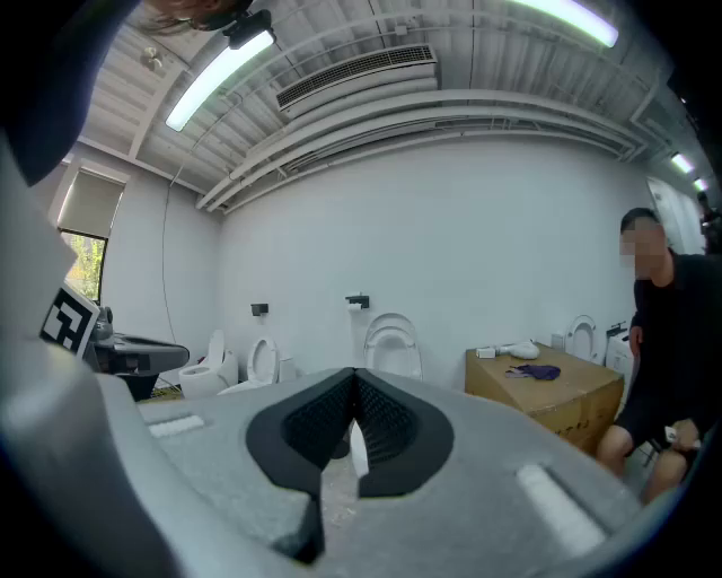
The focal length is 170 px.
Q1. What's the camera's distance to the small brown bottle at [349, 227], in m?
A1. no small brown bottle in view

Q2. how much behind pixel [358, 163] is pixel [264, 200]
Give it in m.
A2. 0.39

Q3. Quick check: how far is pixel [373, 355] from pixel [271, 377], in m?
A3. 0.85

